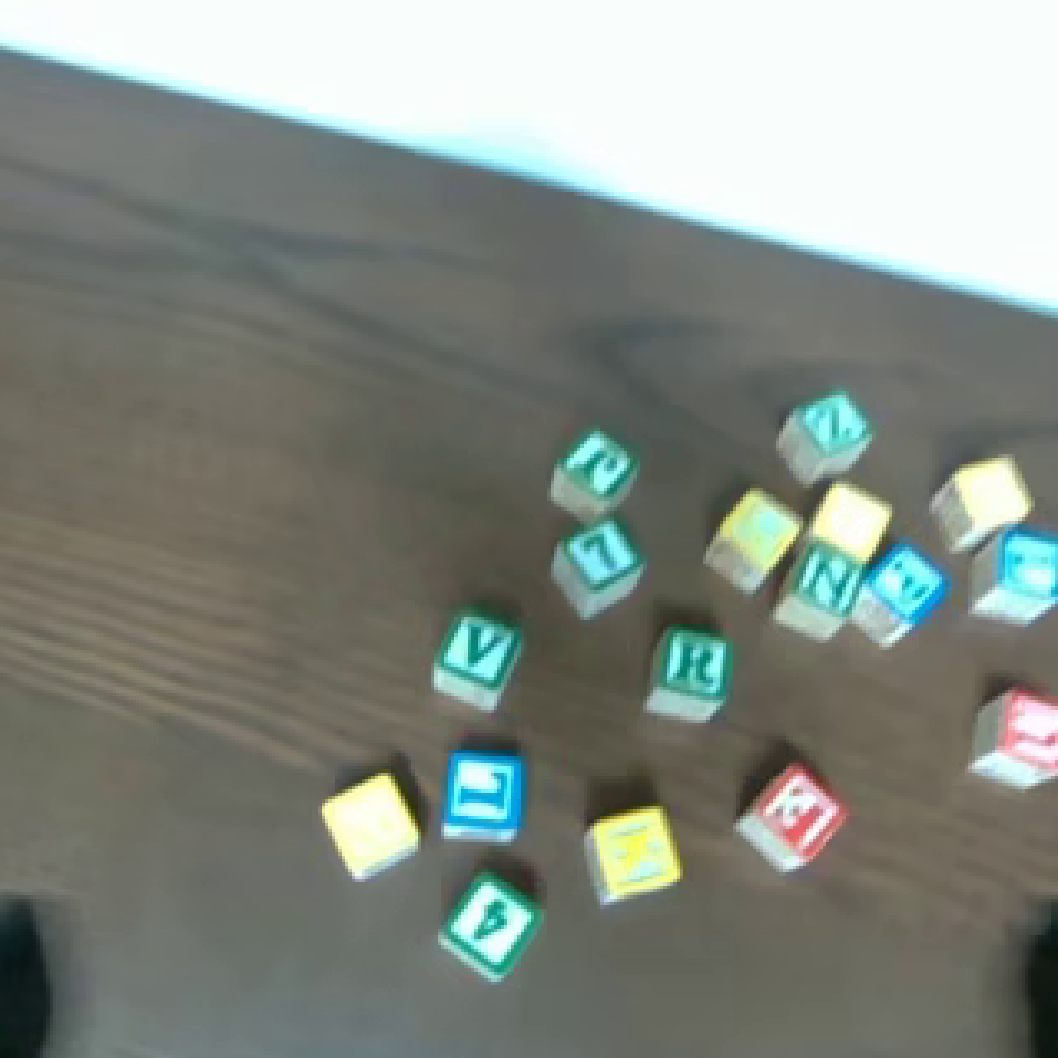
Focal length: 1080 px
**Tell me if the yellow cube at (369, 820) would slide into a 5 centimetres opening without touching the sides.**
Yep.

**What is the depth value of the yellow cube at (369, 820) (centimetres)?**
~43.2 centimetres.

